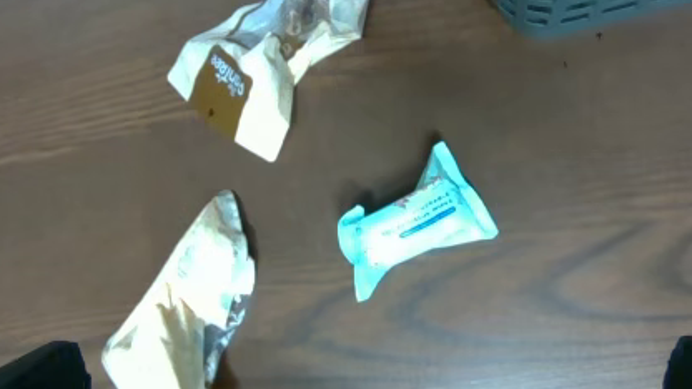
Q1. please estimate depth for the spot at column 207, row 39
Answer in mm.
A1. 511

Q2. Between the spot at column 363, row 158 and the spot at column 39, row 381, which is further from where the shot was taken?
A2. spot at column 363, row 158

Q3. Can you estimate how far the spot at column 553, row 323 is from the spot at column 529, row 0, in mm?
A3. 246

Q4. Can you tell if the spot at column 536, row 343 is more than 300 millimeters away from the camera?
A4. Yes

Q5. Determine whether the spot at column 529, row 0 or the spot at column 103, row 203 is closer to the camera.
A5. spot at column 529, row 0

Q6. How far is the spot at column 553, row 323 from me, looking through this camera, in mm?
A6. 425

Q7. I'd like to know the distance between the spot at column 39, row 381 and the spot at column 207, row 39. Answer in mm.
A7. 474

